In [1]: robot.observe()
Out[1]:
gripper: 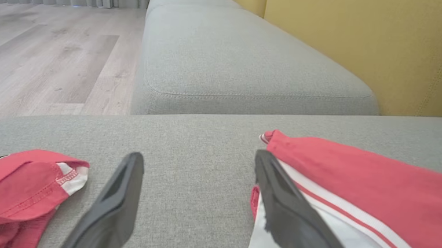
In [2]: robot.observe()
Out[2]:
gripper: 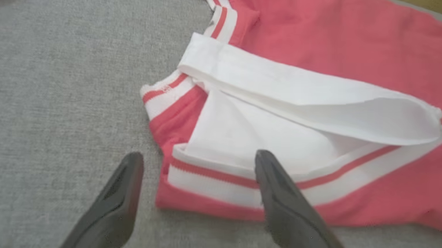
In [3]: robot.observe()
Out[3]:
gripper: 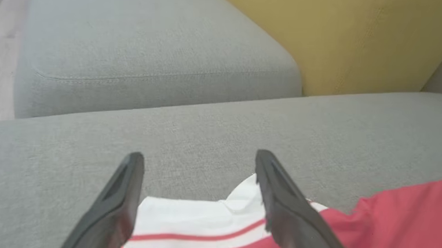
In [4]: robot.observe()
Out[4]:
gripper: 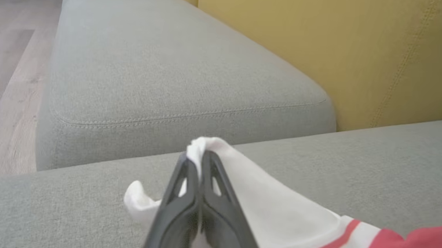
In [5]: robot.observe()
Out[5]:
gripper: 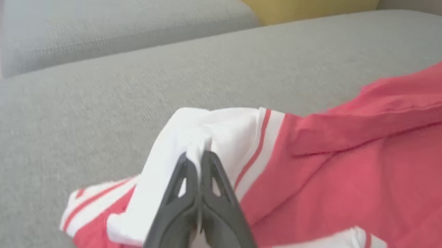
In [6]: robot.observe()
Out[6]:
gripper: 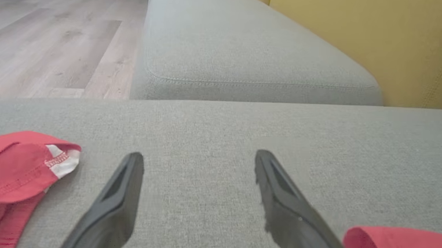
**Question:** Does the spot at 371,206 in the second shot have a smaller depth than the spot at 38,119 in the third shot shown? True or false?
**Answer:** True

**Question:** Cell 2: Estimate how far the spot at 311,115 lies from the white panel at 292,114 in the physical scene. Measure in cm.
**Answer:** 1.0 cm

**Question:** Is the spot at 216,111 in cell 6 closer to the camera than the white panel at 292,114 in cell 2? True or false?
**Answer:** False

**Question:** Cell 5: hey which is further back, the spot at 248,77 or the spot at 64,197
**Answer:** The spot at 248,77

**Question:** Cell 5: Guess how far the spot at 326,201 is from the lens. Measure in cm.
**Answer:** 18.5 cm

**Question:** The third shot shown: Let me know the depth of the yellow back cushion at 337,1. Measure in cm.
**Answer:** 59.8 cm

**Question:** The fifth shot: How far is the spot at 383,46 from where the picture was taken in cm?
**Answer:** 40.3 cm

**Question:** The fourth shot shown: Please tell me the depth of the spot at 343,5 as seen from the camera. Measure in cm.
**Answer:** 62.1 cm

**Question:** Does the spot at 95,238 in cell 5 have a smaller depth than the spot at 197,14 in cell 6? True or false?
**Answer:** True

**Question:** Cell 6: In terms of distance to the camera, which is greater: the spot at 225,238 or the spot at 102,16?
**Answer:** The spot at 102,16

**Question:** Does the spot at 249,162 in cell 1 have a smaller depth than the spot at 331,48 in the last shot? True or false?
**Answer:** True

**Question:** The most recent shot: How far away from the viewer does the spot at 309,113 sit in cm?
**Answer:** 40.5 cm

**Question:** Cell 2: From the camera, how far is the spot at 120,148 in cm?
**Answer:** 12.6 cm

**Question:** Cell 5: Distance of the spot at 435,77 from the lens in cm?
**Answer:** 26.9 cm

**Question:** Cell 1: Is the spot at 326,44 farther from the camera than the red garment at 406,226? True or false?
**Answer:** True

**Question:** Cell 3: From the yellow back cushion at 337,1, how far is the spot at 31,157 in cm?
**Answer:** 60.8 cm

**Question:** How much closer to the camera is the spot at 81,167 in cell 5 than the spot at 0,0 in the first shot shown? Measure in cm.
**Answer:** 286.0 cm

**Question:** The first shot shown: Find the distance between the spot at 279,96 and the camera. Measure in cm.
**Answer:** 61.2 cm

